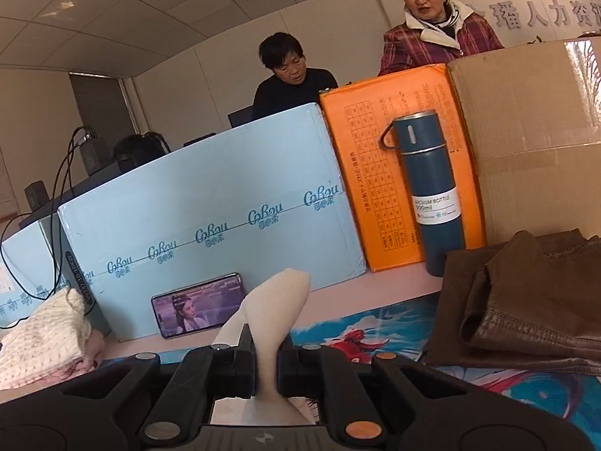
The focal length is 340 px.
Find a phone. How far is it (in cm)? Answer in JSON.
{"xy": [201, 304], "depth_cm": 54.2}
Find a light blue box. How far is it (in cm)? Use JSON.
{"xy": [205, 201], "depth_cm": 51.2}
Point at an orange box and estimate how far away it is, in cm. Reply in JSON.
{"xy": [375, 164], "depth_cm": 47.4}
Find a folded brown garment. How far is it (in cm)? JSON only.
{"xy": [549, 302], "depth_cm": 21.5}
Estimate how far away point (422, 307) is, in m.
0.382
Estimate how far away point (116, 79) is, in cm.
384.2
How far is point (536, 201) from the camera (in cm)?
36.1
